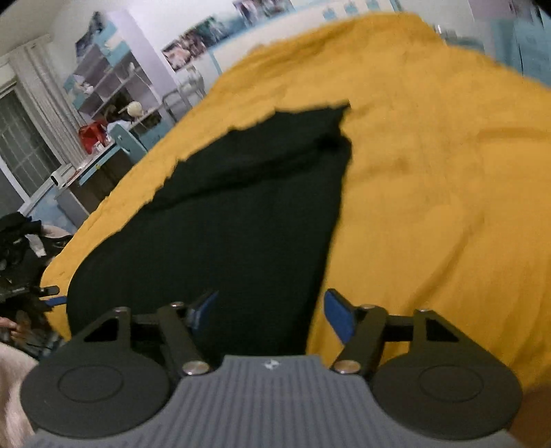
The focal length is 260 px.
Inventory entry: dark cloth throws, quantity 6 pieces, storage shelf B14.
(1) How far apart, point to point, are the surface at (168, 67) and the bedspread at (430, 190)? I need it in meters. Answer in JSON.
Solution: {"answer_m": 2.733}
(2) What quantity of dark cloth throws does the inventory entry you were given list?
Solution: 6 pieces
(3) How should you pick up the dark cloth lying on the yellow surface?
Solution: Pinch an edge and lift gently
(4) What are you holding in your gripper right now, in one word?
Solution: Nothing
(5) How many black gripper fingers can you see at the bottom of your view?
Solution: Two
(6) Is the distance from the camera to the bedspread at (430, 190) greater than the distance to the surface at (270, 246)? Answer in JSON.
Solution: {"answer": false}
